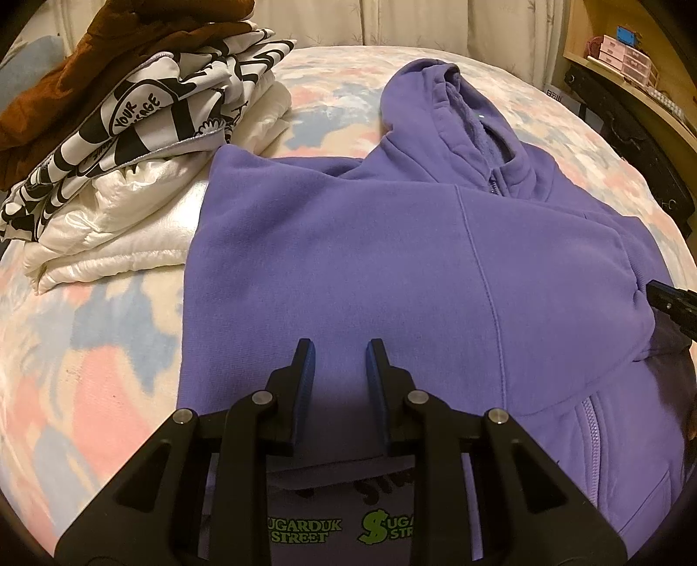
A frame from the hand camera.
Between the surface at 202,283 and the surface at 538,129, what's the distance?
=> ~23.5 inches
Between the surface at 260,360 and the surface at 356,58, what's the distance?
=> ~32.5 inches
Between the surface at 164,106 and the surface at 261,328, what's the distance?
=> ~5.8 inches
